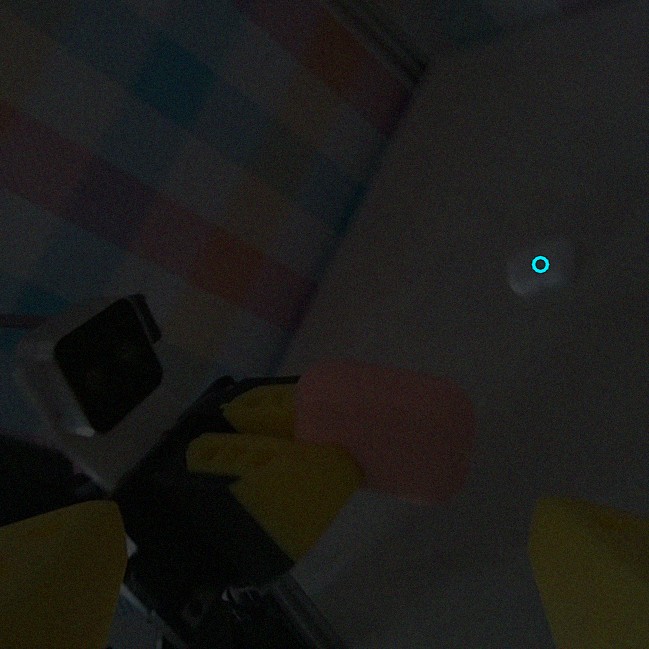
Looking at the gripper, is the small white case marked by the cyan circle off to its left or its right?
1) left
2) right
2) right
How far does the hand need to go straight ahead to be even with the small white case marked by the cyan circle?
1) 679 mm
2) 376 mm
2) 376 mm
